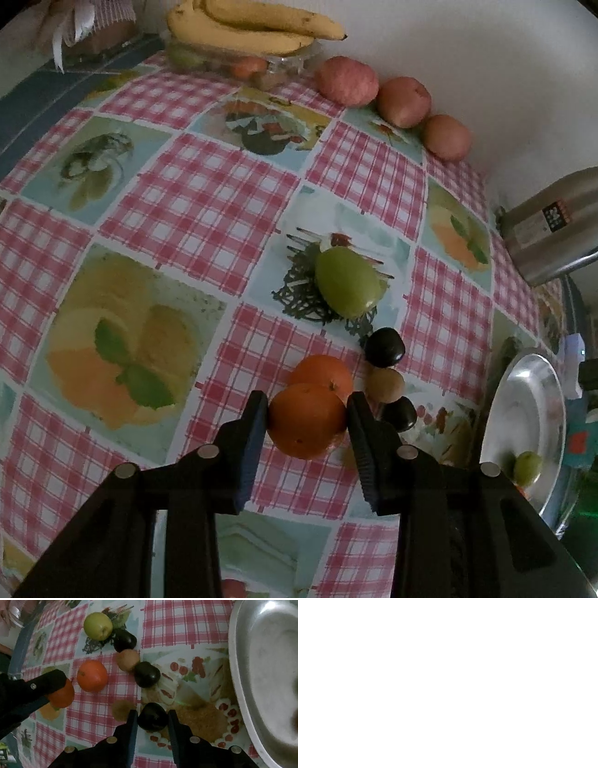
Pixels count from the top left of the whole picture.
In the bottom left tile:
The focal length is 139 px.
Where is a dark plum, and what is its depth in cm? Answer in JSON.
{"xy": [153, 717], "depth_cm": 11.5}
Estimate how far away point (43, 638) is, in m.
0.27
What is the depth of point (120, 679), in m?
0.16
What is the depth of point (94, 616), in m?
0.16
